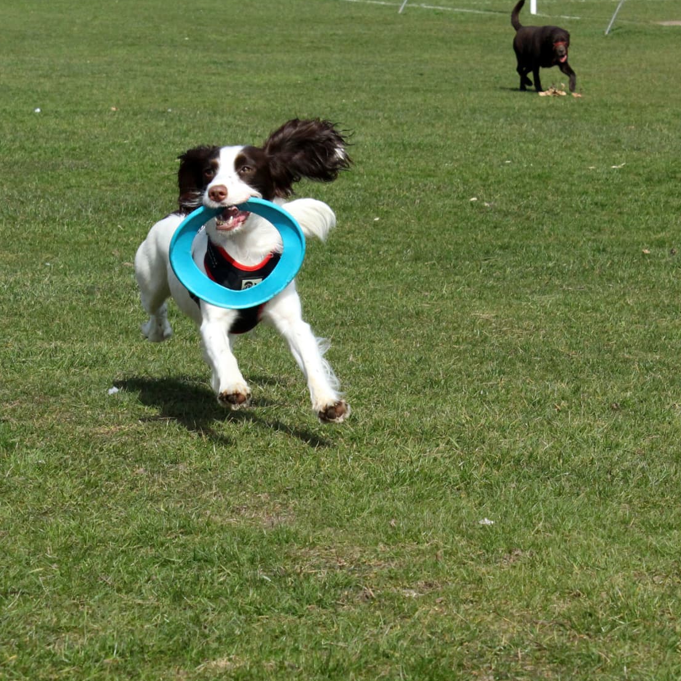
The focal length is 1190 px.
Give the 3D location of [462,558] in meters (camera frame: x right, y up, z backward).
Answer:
(0.43, -0.77, -4.22)

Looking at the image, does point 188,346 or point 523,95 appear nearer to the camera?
point 188,346

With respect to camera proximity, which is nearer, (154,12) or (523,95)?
(523,95)

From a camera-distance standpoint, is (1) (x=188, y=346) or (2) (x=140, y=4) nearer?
(1) (x=188, y=346)

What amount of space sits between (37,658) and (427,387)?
127 inches

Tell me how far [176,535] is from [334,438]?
130 centimetres

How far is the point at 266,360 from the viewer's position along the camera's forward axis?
6993 mm

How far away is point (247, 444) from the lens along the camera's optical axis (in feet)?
17.7

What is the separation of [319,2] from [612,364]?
32.1 meters

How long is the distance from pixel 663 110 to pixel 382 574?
14.7 meters

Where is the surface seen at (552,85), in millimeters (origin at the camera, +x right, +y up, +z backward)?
(3706, 4460, -20792)

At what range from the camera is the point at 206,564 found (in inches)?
163

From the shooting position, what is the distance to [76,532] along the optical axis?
4.37m

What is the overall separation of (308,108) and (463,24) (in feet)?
51.8

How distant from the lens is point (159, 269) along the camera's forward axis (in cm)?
627

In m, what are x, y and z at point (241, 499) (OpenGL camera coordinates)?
(-0.40, -0.64, -4.76)

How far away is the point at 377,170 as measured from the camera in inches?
511

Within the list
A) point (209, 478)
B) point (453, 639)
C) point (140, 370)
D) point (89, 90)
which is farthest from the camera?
point (89, 90)

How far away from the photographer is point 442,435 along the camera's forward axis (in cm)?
555

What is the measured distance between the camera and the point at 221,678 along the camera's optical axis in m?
3.40

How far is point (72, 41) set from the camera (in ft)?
86.9

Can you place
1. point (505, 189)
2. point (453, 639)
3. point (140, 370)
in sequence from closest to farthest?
point (453, 639) < point (140, 370) < point (505, 189)

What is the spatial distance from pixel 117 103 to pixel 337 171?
1223 cm
